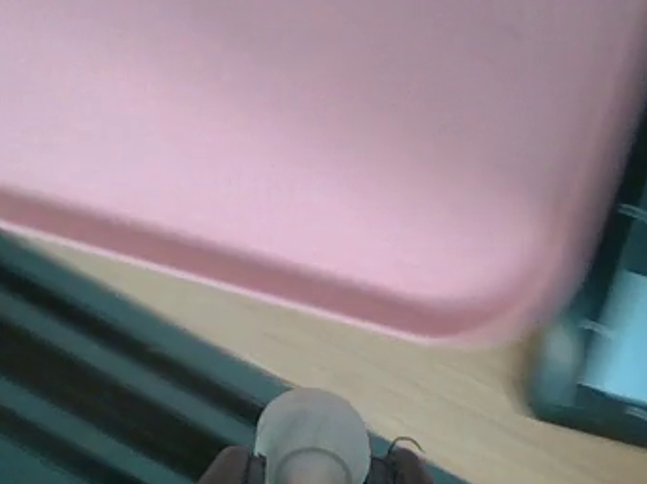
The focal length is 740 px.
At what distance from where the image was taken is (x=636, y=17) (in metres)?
0.188

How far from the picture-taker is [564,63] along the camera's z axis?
0.195 metres

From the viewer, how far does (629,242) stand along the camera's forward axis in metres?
0.192

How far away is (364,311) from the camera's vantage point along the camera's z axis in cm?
20.5

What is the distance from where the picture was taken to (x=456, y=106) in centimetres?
20.0

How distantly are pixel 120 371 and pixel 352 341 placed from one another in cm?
7.1

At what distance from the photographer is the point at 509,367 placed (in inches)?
8.50

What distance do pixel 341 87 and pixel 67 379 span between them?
0.121m

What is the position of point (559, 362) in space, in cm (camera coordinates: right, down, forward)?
(6.3, 3.2, 20.0)

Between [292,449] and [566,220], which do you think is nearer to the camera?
[292,449]

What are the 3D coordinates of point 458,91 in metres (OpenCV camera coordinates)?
(0.036, -0.040, 0.199)

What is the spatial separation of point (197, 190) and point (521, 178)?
0.089 metres

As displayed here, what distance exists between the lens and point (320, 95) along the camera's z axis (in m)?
0.201

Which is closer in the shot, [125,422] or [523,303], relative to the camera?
[523,303]

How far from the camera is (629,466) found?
0.721ft

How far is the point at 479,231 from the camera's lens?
0.676 ft

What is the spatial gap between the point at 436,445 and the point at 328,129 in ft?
0.325

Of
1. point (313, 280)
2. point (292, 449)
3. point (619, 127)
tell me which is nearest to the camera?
point (292, 449)

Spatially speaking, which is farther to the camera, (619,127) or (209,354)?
(209,354)

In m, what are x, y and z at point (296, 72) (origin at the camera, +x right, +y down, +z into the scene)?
(-0.007, -0.046, 0.201)

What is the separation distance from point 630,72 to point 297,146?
0.088 m

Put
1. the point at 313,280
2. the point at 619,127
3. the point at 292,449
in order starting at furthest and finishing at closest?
the point at 313,280
the point at 619,127
the point at 292,449

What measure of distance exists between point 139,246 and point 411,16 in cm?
9.8
